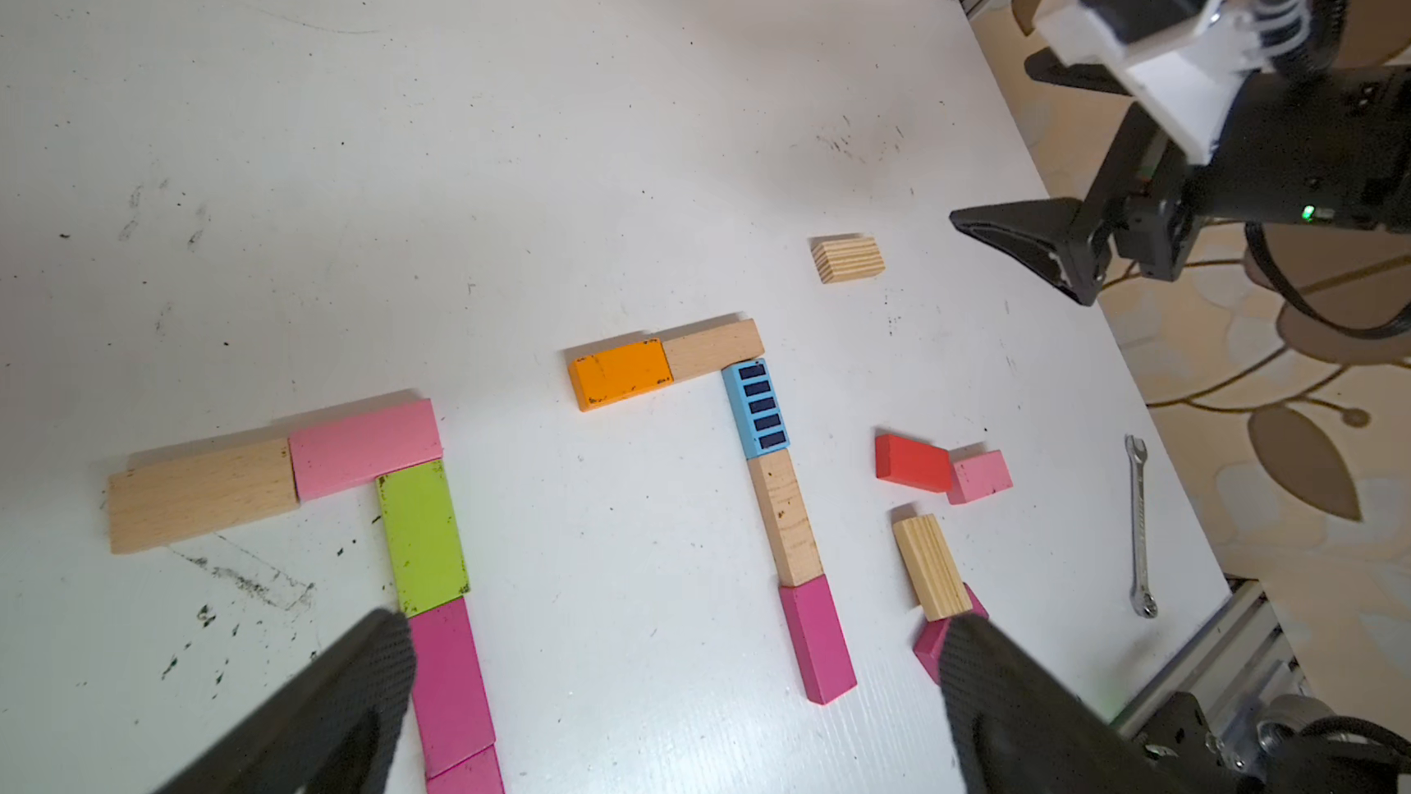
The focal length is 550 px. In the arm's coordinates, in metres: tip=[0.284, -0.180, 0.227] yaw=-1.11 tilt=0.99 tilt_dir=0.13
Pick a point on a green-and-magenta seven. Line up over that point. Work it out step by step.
Green-and-magenta seven: pixel (421, 537)
Where the gripper would land: (488, 620)
Offset right in the image ≈ -0.036 m
Offset up in the image ≈ 0.033 m
Image right, in the arm's axes = (cos(yaw), sin(yaw)) = (cos(-1.11), sin(-1.11)) = (0.445, -0.896)
Image up, in the arm's axes = (-sin(yaw), cos(yaw)) = (0.896, 0.445)
Move = offset right * image right + offset up * image up = -0.036 * (0.445, -0.896) + 0.033 * (0.896, 0.445) = (0.014, 0.047) m
Goal = tip + move = (0.284, -0.180) + (0.014, 0.047) = (0.298, -0.133) m
Length of the move = sqrt(0.014^2 + 0.047^2) = 0.049 m
Lined up to begin with (within 0.02 m)? 0.049 >= 0.02, so no
